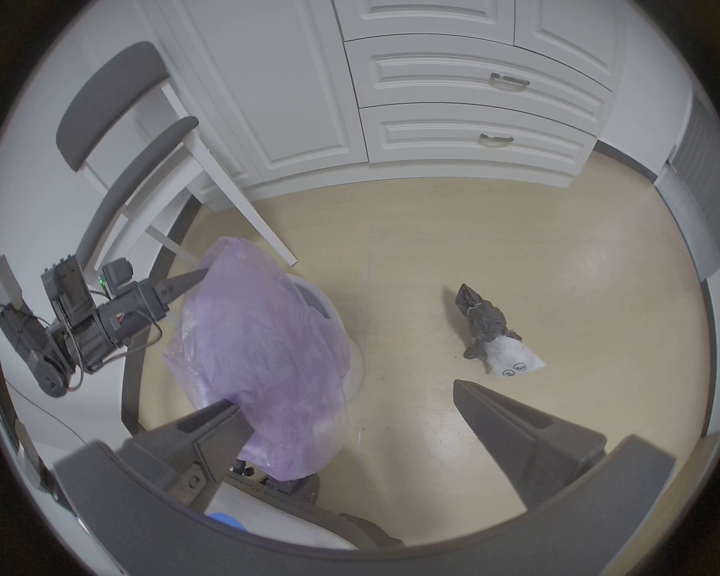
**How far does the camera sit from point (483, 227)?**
48.7 centimetres.

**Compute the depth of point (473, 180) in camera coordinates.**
56.5 centimetres.

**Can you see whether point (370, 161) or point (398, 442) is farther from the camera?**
Point (370, 161).

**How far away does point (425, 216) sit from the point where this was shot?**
53.8 centimetres.

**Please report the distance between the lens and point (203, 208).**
87.1 centimetres.

